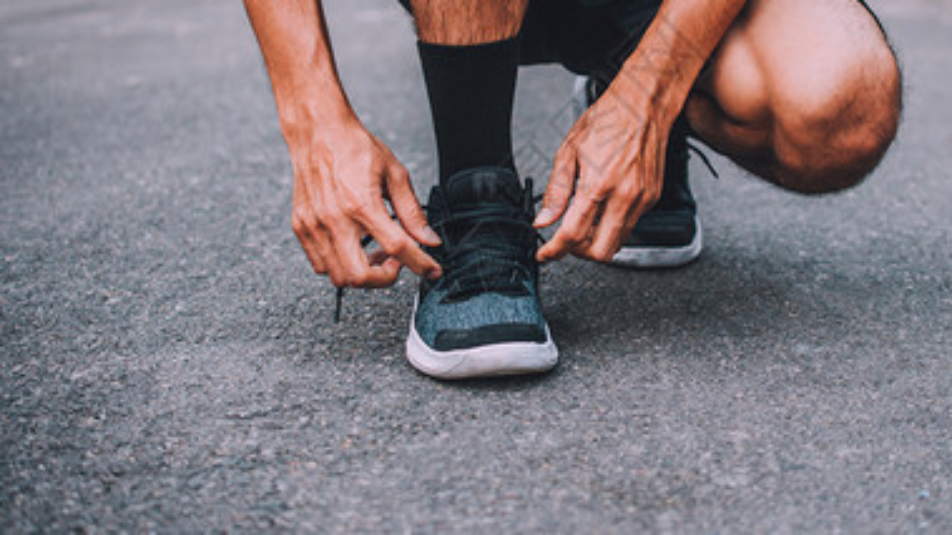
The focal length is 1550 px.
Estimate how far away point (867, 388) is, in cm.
115.4
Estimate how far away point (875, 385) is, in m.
1.158
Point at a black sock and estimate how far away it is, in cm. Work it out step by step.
Position in the image: (470, 101)
Edge pixels: (468, 46), (473, 167)
Span in pixels = sqrt((473 - 468)^2 + (167 - 46)^2) = 121 px
True span: about 9.3 cm
Distance from the camera = focal length * true span / span in pixels = 1550 * 9.3 / 121 = 119.1 cm
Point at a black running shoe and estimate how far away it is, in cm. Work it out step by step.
Position in the image: (481, 282)
Edge pixels: (478, 375), (486, 169)
Span in pixels = sqrt((486 - 478)^2 + (375 - 169)^2) = 206 px
True span: about 15.6 cm
Distance from the camera = focal length * true span / span in pixels = 1550 * 15.6 / 206 = 117.4 cm
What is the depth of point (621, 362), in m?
1.192
